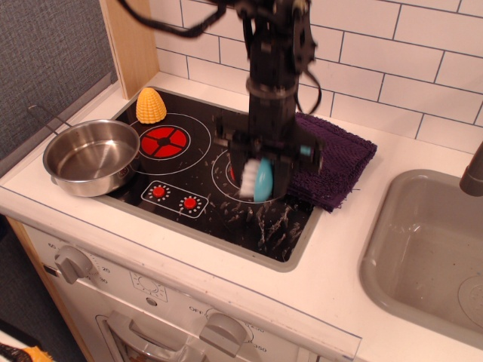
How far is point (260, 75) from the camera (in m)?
0.353
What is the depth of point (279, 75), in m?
0.344
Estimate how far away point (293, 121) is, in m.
0.405
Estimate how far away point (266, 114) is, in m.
0.373
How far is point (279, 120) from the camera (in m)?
0.372
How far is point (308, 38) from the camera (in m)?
0.341
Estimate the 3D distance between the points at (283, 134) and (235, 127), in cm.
4.2
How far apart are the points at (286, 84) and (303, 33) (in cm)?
4.2
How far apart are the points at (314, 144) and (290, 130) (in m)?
0.027
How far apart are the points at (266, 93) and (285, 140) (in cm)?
4.9
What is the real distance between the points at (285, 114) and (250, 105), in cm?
3.1
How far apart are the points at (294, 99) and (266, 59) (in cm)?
6.4
